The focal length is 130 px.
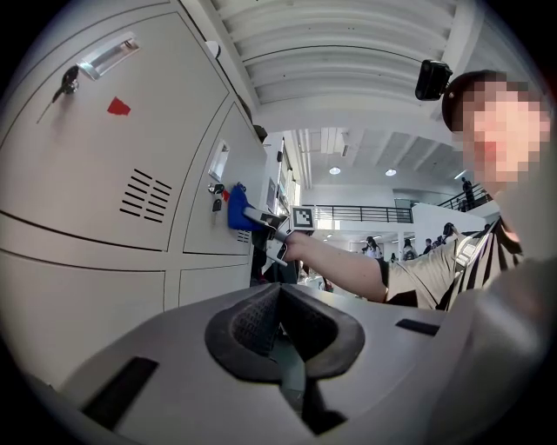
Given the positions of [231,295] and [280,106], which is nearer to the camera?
[231,295]

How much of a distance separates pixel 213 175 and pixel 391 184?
7.430 metres

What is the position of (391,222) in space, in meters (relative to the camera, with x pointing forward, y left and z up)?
(5.144, -5.315, -0.074)

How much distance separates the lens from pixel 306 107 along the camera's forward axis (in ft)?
3.266

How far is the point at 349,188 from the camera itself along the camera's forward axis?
581.6cm

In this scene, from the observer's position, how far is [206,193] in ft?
0.835

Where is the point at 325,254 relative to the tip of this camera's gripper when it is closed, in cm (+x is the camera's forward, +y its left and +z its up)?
(20.9, -11.1, -3.1)

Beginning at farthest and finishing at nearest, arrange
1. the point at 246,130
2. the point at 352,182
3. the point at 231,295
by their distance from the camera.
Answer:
the point at 352,182
the point at 246,130
the point at 231,295

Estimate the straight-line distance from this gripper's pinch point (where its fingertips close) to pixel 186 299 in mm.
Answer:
226

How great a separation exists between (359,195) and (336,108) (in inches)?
228.28

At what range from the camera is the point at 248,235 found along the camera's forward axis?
446 millimetres

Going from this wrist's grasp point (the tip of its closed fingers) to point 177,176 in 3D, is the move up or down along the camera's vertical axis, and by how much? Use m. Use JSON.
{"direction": "up", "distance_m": 0.129}

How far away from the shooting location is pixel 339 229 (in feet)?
19.300

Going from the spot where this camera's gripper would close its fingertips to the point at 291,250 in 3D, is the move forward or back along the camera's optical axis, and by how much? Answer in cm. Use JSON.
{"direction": "forward", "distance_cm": 21.3}

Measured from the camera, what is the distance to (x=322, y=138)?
12.749 ft

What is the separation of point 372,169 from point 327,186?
7.451ft

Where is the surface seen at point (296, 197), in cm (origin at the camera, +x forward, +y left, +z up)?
(526.3, -69.0, 96.8)

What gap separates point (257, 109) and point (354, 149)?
447.9 cm

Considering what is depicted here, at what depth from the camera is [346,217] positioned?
583.4cm

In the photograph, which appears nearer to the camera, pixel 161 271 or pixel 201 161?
pixel 161 271

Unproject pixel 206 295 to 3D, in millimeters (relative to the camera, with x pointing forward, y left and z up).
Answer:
(250, 163, -166)

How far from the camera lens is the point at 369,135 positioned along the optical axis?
3.414 meters

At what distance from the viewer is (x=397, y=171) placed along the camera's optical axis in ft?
15.129

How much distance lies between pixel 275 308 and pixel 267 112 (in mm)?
1561

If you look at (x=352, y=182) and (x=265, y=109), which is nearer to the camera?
(x=265, y=109)

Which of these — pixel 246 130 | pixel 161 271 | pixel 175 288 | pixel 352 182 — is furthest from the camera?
pixel 352 182

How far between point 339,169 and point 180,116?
20.971 ft
